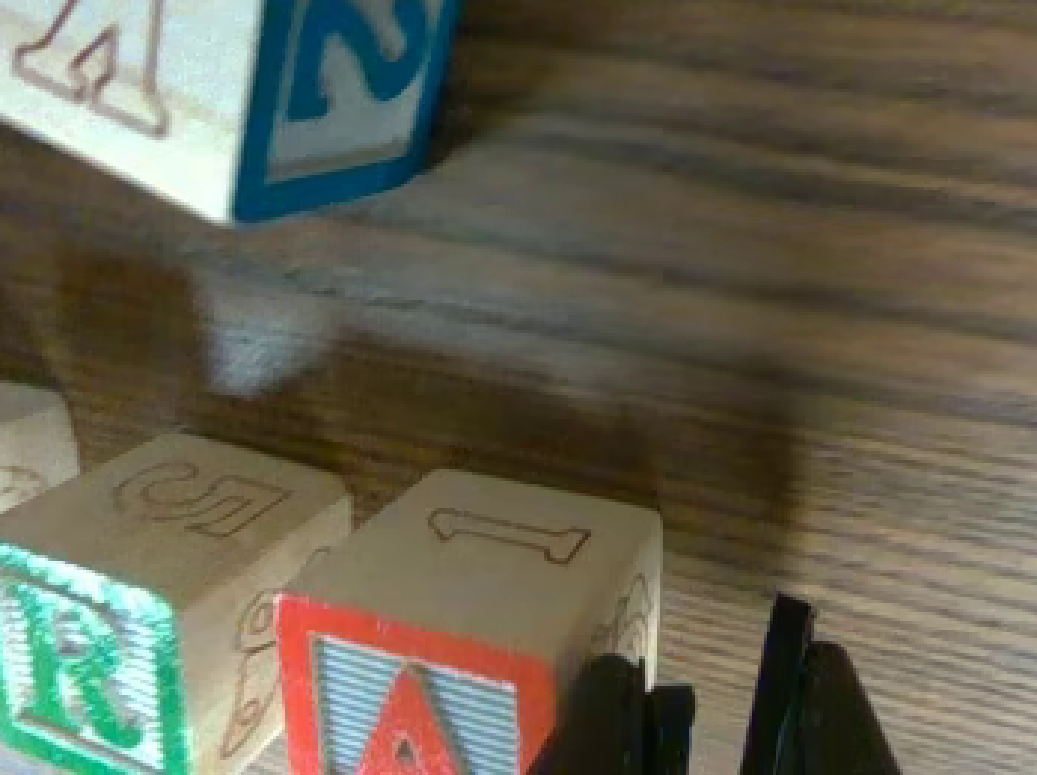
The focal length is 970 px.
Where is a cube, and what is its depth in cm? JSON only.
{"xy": [132, 571], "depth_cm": 10.1}
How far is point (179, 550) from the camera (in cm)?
10.6
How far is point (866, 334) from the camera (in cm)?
9.7
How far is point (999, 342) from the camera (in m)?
0.093
